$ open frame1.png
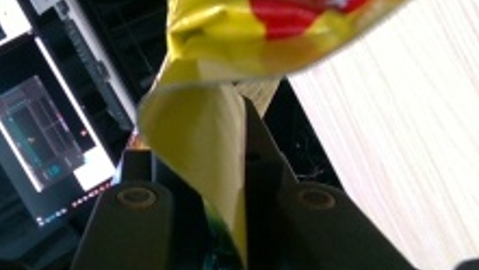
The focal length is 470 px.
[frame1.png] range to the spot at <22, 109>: 166 centimeters
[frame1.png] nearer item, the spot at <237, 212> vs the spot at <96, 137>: The spot at <237, 212>
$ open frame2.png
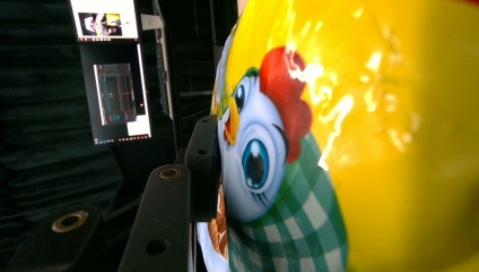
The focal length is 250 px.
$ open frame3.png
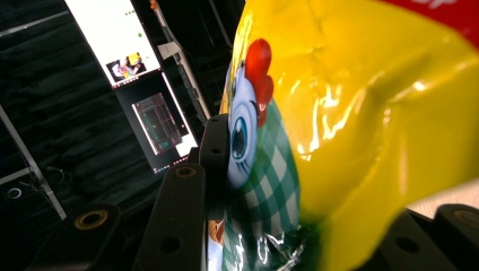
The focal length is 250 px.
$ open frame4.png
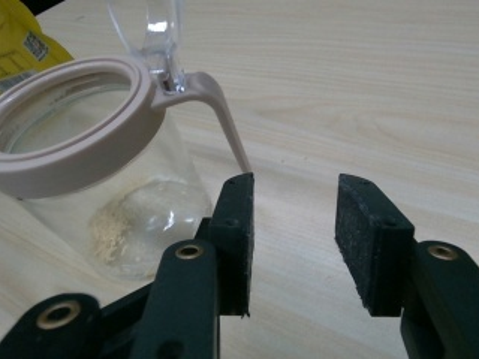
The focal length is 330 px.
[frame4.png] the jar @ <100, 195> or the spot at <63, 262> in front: The jar @ <100, 195>
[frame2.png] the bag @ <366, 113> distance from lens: 5 centimeters
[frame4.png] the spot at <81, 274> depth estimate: 20 centimeters
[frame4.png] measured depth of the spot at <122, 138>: 13 centimeters
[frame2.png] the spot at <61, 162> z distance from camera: 196 centimeters
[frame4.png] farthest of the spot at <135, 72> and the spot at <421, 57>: The spot at <421, 57>
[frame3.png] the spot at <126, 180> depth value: 216 centimeters
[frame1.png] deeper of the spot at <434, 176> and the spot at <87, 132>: The spot at <87, 132>
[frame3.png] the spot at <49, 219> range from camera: 206 centimeters
